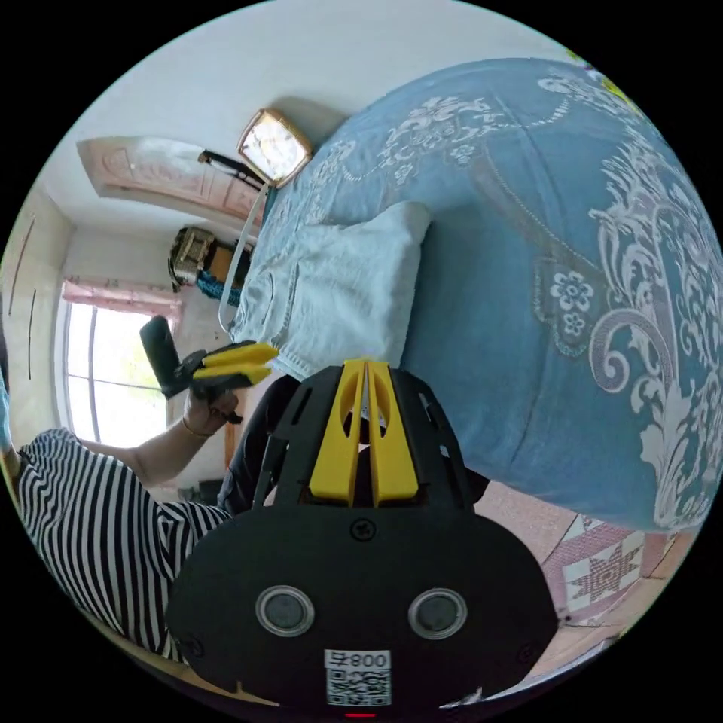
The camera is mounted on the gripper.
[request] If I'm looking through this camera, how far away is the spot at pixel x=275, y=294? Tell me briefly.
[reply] Around 18.9 in.
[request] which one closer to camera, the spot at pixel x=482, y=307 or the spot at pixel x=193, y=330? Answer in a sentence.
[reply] Pretty sure it's the spot at pixel x=482, y=307.
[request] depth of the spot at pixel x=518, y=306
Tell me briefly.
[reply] 5.6 in from the camera.
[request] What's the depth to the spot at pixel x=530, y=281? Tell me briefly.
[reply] 5.3 in or so.
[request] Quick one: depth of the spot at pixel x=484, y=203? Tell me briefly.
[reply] Somewhere near 6.5 in.
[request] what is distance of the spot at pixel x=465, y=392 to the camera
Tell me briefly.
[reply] 6.7 in or so.
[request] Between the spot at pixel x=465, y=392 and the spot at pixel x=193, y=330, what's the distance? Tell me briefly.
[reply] 121.9 in or so.
